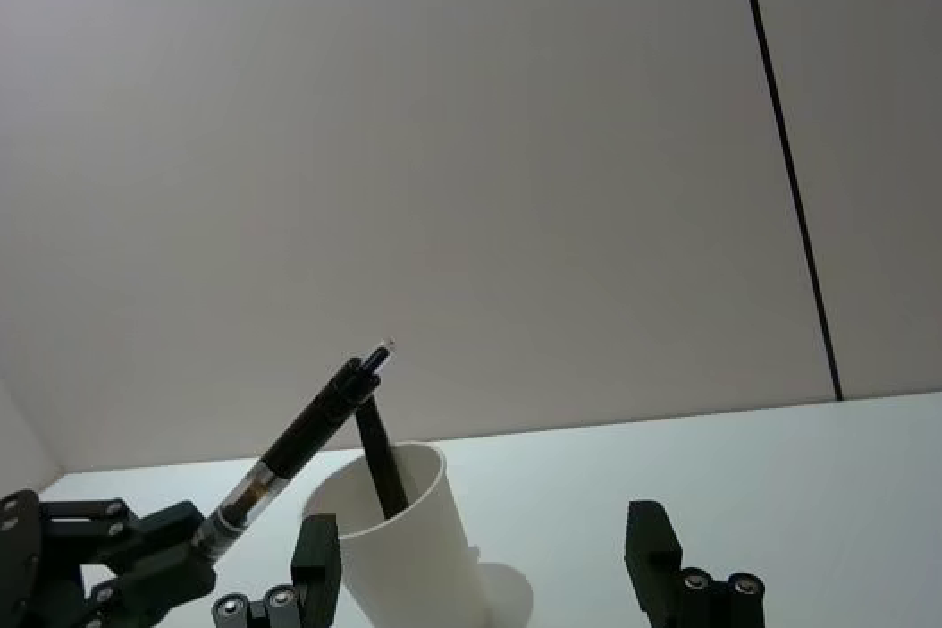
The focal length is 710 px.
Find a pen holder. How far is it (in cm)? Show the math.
Position in the image: (410, 573)
Endpoints: (351, 593), (462, 528)
Apparent span = √((462 - 351)² + (593 - 528)²) = 129 px
Real span ≈ 7.0 cm
Distance from the camera = focal length · real span / apparent span = 710 · 7.0 / 129 = 38.5 cm
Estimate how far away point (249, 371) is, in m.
0.740
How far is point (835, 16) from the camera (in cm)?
39.7
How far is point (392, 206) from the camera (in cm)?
58.2
